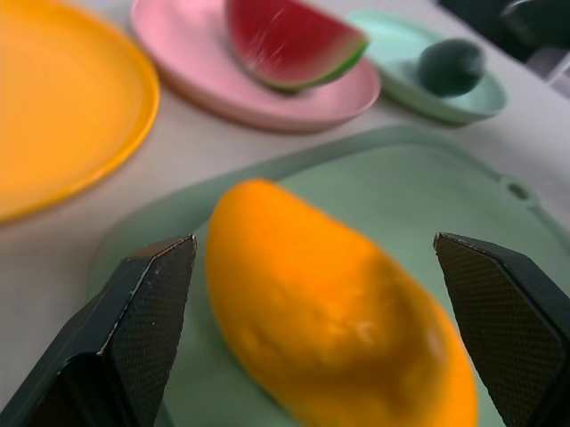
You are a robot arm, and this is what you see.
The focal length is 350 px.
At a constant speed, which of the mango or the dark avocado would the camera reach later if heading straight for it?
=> The dark avocado
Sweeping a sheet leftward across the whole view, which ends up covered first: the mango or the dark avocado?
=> The dark avocado
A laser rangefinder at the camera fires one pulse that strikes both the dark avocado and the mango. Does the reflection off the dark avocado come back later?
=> Yes
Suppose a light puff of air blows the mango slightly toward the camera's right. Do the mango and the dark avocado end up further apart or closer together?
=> Closer together
